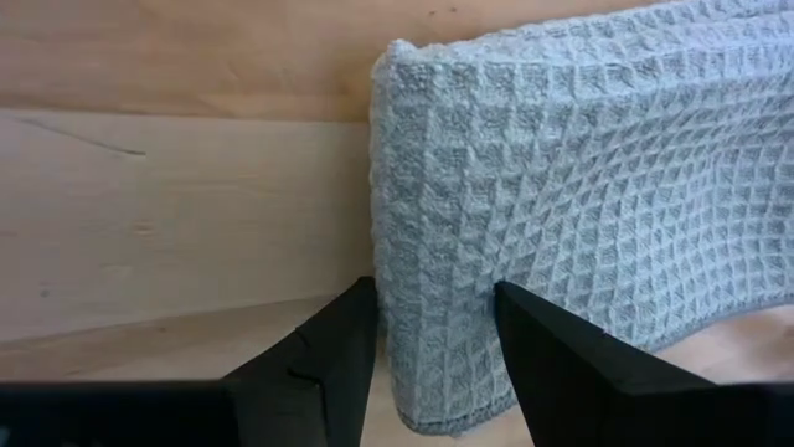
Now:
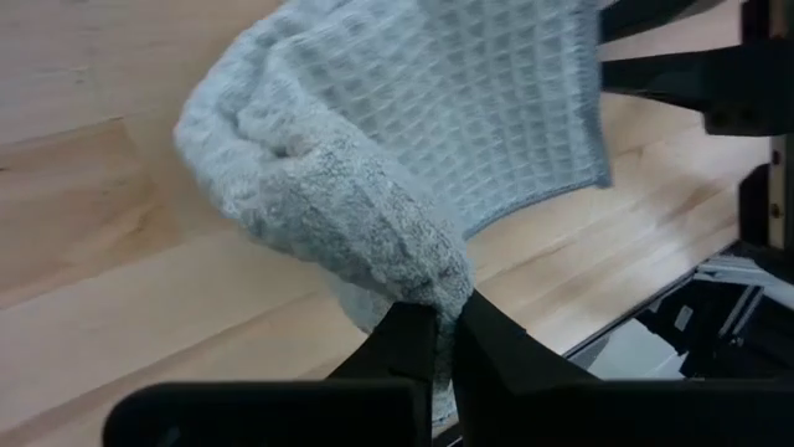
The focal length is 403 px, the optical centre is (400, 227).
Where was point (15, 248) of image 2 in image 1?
[294, 25]
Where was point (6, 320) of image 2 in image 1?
[217, 137]
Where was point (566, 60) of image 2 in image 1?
out of view
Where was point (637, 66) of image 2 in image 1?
moved
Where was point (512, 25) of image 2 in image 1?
out of view
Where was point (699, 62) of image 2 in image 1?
moved
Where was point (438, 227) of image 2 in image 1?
moved
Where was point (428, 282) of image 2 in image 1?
moved
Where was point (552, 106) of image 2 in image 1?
out of view
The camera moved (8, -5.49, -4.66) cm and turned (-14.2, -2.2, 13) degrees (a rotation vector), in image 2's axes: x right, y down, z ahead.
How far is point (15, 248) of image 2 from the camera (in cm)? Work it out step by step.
Same point in image 1: (294, 25)
Lens distortion: small
With the camera's turn undone = (294, 25) rotated by (14.2, 2.2, -13) degrees = (232, -82)
Parallax in y = -82 − 248 = -330 px
Pixels from centre = -82 − 227 = -309 px
Depth = (focal length × move down − pixels from centre × move ahead) / parallax = (403 × (-5.49) − (-309) × (-4.66)) / (-330) = (-2212.47 − 1439.94) / (-330) = -3652.41 / (-330) = 11.1 cm
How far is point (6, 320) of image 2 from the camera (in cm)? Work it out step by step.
Same point in image 1: (217, 137)
Lens distortion: small
With the camera's turn undone = (217, 137) rotated by (14.2, 2.2, -13) degrees = (194, 74)
Parallax in y = 74 − 320 = -246 px
Pixels from centre = 74 − 227 = -153 px
Depth = (focal length × move down − pixels from centre × move ahead) / parallax = (403 × (-5.49) − (-153) × (-4.66)) / (-246) = (-2212.47 − 712.98) / (-246) = -2925.45 / (-246) = 11.9 cm
